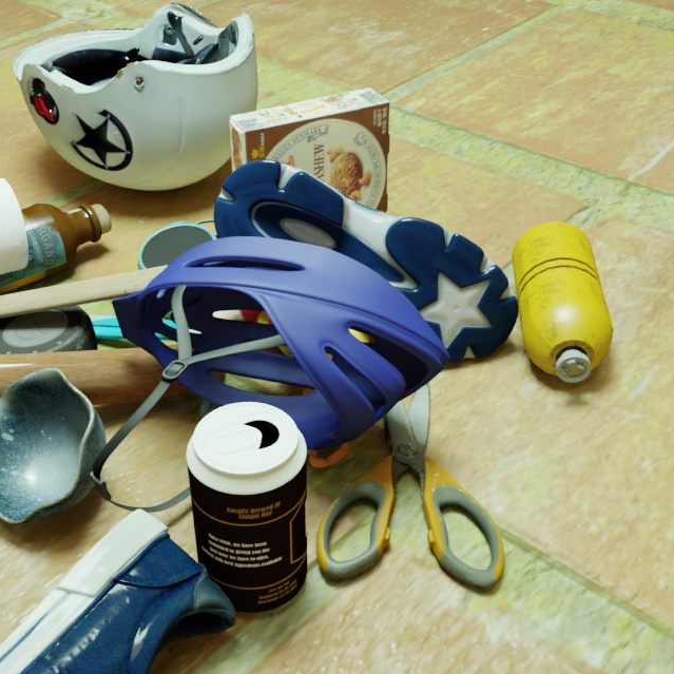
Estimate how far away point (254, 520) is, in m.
0.569
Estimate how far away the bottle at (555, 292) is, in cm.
80.5
